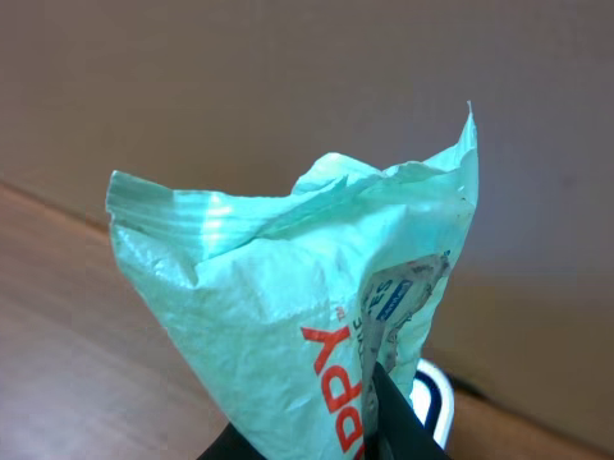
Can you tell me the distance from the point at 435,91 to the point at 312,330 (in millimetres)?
162

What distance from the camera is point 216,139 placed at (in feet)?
0.918

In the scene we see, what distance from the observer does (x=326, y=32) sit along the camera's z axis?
0.197 m

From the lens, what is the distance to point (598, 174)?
179 millimetres

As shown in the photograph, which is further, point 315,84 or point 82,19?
point 82,19

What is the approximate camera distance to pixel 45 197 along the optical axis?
0.460 meters

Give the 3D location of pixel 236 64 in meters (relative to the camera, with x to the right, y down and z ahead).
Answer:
(-0.039, -0.093, 0.233)

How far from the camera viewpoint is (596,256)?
204 mm

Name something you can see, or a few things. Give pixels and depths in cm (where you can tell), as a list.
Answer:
- scanner [436,399]: 24.1 cm
- crumpled mint-green packet [293,281]

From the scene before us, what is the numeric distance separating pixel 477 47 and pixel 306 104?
0.093 metres

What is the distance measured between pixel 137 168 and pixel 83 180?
0.091 m

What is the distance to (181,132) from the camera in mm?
292

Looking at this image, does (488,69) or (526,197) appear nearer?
(488,69)

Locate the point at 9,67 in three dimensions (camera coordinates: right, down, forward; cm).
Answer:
(-23.5, -12.9, 33.7)

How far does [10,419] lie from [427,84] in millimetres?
350

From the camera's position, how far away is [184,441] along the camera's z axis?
29.4 cm

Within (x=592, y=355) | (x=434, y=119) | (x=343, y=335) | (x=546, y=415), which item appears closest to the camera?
(x=343, y=335)

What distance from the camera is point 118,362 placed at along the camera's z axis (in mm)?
335
